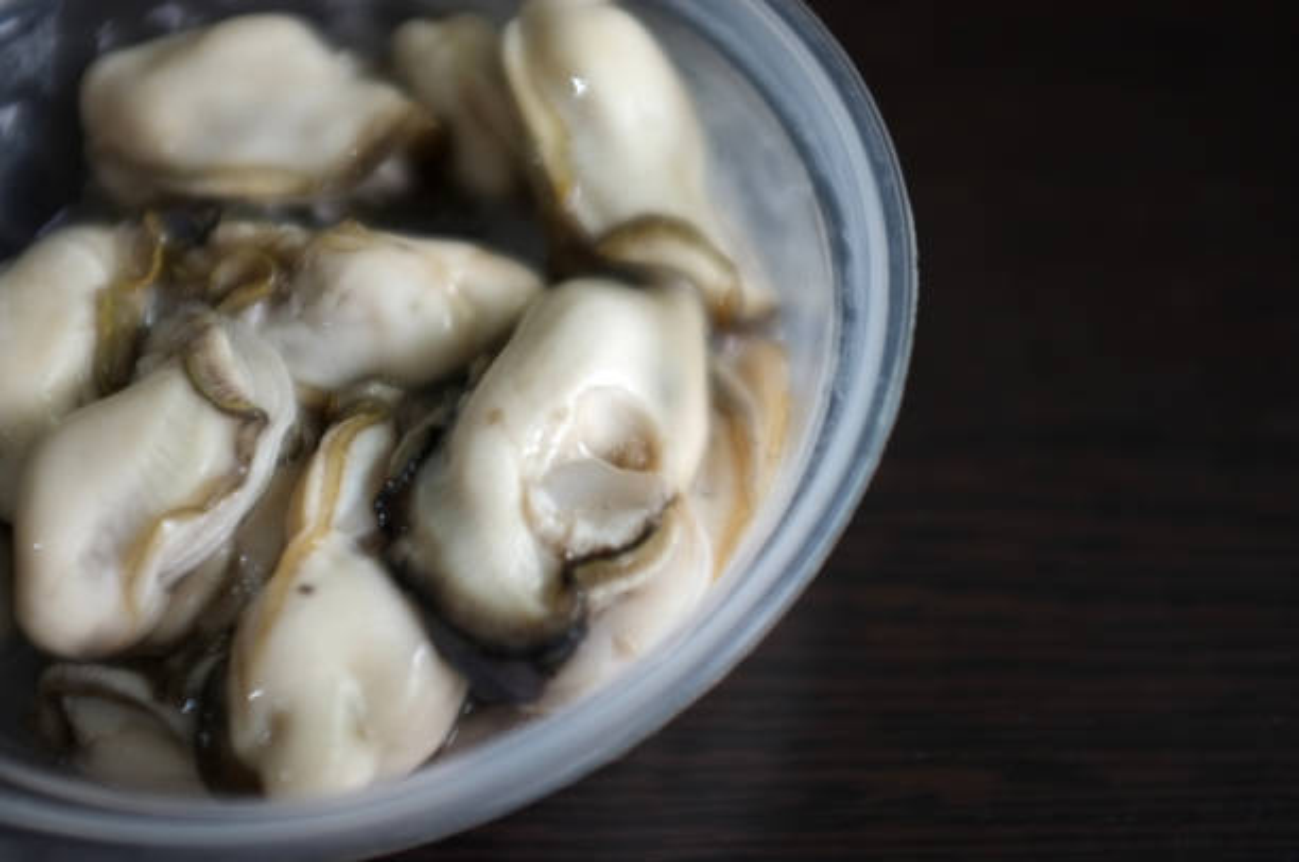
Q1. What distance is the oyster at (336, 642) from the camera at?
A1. 30.1 cm

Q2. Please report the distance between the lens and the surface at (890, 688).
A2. 35.9 cm

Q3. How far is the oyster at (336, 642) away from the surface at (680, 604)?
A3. 4.5 cm

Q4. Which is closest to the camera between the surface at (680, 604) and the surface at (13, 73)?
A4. The surface at (680, 604)

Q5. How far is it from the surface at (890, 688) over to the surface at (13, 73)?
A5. 17.3 cm

